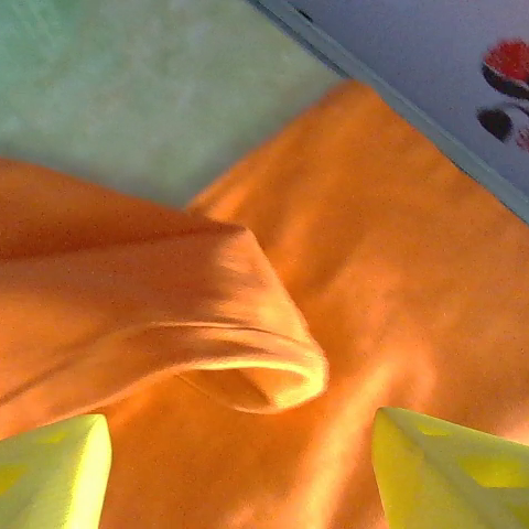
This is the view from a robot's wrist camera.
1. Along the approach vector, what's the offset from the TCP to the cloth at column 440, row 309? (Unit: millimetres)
116 mm
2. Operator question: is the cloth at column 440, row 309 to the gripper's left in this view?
no
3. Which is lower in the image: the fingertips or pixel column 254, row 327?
the fingertips
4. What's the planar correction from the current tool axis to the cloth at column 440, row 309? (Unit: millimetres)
right by 101 mm, down by 37 mm
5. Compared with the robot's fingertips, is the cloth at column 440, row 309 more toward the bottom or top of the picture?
top
